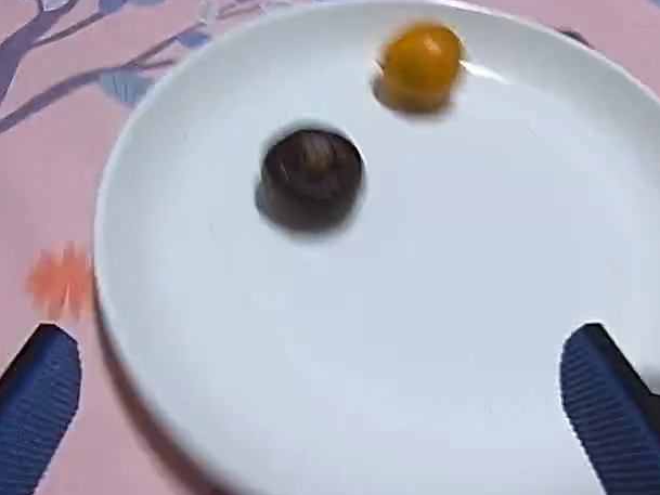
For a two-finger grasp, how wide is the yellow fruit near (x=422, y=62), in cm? 3.6 cm
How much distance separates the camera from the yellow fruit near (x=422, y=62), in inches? 11.5 in
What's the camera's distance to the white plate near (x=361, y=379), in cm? 22.1 cm
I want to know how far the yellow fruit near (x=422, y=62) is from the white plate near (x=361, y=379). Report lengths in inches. 5.6 in
